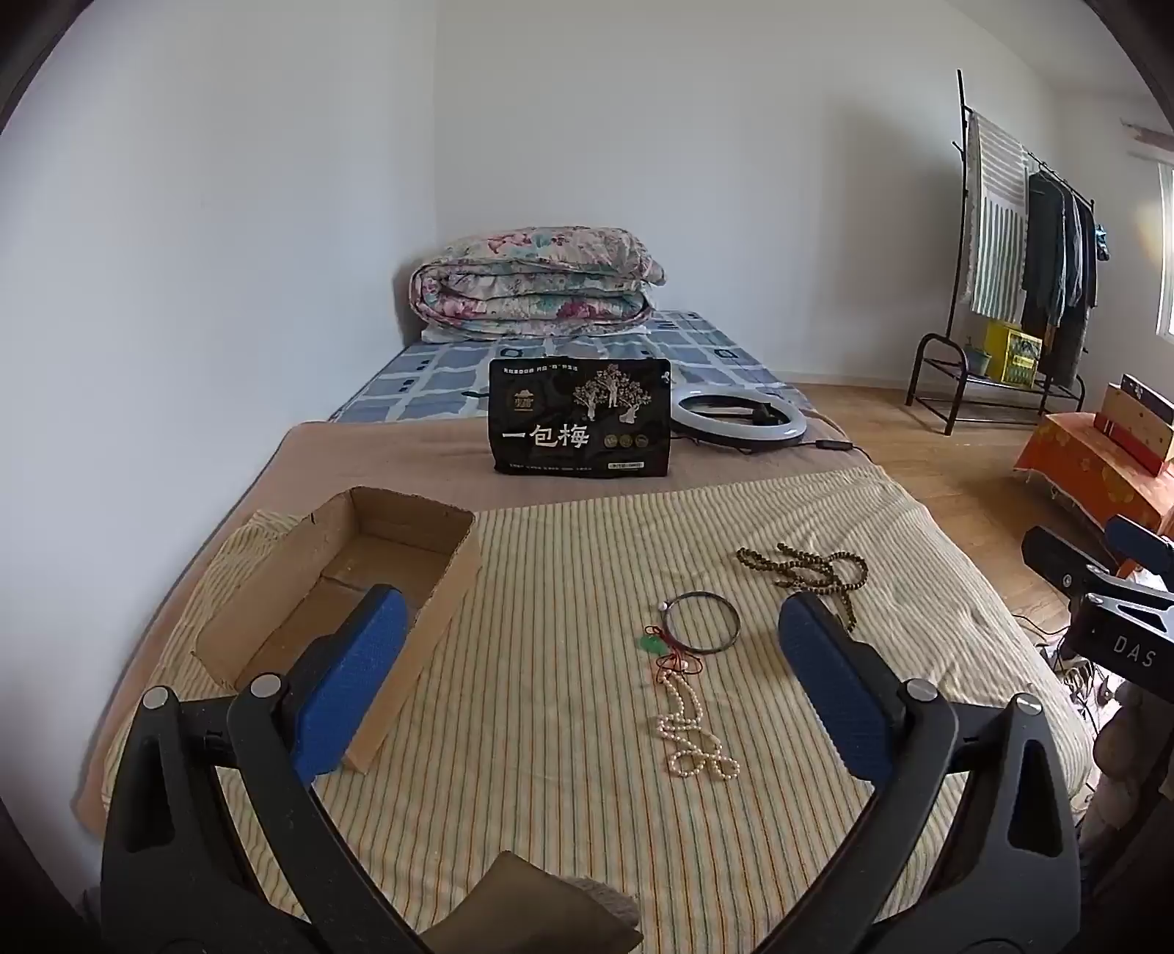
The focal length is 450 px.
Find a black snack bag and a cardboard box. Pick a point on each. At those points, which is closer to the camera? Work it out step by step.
Black snack bag: at (560, 415), depth ≈ 57.9 cm
Cardboard box: at (365, 538), depth ≈ 45.2 cm
Compare the depths: 45.2 < 57.9
Answer: cardboard box
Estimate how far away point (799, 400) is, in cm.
88.4
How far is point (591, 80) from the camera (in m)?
1.26
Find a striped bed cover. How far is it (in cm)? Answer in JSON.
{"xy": [523, 743], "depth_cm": 27.6}
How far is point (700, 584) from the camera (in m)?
0.42
